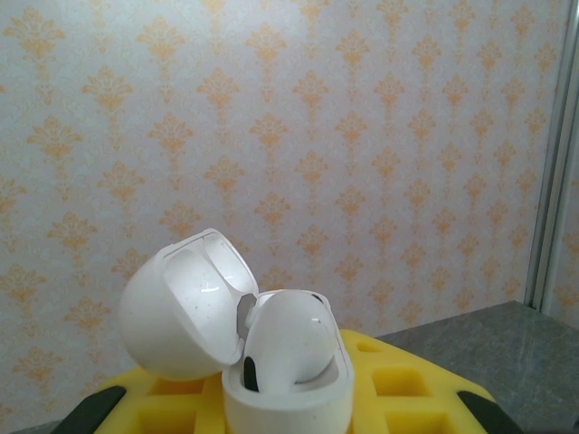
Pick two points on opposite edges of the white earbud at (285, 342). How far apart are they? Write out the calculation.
Real span ≈ 1.5 cm
Edges: (246, 342), (337, 342)
Apparent span = 337 - 246 = 91 px
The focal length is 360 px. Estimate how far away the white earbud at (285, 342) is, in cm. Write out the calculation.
Distance from the camera = focal length × real span / apparent span = 360 × 1.5 / 91 = 5.9 cm
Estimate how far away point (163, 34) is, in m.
0.465
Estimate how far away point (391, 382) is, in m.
0.068
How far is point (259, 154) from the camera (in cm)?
54.6
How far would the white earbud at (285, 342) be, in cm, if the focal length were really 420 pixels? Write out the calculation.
Distance from the camera = focal length × real span / apparent span = 420 × 1.5 / 91 = 6.9 cm
